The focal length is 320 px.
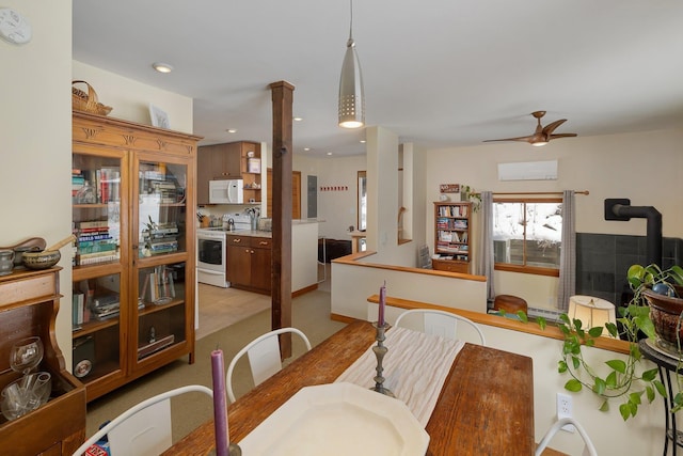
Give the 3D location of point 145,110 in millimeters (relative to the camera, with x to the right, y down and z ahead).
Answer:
(-1704, -1021, 2768)

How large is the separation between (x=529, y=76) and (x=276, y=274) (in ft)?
8.70

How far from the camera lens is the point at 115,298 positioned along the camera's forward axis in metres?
2.32

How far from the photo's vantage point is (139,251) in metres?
2.44

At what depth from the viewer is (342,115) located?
49.6 inches

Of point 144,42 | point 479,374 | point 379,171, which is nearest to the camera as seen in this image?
point 479,374

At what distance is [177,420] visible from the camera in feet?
6.98

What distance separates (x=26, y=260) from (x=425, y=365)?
1.66 m

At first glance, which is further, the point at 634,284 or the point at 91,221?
the point at 91,221

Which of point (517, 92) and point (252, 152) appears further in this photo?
point (252, 152)

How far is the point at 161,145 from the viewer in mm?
2461

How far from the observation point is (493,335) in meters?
2.08

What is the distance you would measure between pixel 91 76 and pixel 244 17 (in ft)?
4.94

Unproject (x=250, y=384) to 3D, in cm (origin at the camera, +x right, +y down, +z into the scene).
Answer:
(-73, 125, 253)

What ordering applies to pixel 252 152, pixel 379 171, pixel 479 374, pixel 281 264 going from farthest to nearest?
pixel 252 152, pixel 379 171, pixel 281 264, pixel 479 374

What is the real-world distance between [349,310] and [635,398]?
2.68 metres

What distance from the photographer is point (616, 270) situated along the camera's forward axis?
4820mm

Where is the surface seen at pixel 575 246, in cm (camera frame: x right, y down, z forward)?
(374, 29, 508)

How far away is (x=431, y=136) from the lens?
4.89 meters

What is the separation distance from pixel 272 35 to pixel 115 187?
59.9 inches

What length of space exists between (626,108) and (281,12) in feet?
12.6

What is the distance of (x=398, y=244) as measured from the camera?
5.02m

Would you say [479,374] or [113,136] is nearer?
[479,374]
